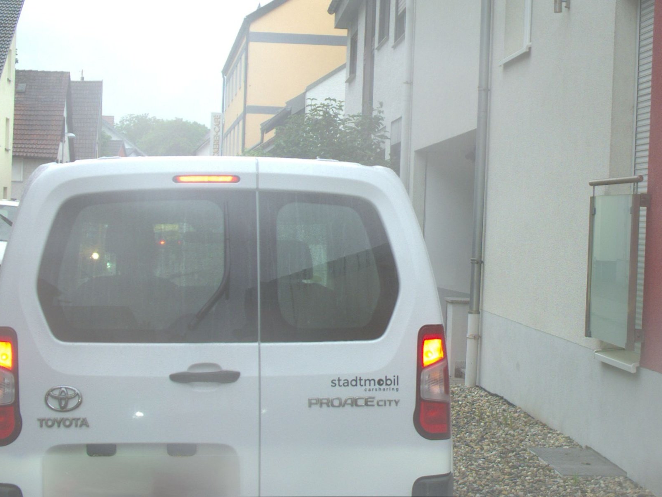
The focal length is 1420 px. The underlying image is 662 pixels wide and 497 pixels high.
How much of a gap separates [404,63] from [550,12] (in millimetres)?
10900

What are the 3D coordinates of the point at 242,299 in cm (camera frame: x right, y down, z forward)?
(-31, 18, 496)

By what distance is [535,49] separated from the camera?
13.2 metres

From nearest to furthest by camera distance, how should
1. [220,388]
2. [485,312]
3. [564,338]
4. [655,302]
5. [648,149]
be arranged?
[220,388], [655,302], [648,149], [564,338], [485,312]

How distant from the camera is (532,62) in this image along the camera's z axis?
12388 millimetres

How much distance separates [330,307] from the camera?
506 centimetres

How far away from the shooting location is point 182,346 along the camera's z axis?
16.5 feet

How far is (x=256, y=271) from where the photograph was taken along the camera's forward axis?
5011 millimetres

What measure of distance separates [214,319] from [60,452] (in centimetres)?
70

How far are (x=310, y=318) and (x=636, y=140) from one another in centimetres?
494

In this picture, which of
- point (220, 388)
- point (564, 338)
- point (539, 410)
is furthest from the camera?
point (539, 410)

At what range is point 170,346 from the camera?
16.4 ft

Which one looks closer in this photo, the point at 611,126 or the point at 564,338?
the point at 611,126

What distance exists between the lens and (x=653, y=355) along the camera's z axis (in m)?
8.56

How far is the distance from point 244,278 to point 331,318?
338 millimetres

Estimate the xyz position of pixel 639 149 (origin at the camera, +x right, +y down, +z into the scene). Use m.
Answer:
(2.04, -0.65, 9.35)

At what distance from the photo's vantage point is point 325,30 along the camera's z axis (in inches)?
2137

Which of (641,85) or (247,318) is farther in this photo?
(641,85)

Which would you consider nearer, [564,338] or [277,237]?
[277,237]

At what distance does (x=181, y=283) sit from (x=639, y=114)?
5167 millimetres

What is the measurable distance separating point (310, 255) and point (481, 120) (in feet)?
33.7

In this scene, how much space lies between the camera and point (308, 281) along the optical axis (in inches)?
197

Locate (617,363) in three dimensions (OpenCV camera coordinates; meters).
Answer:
(1.84, 0.73, 9.08)
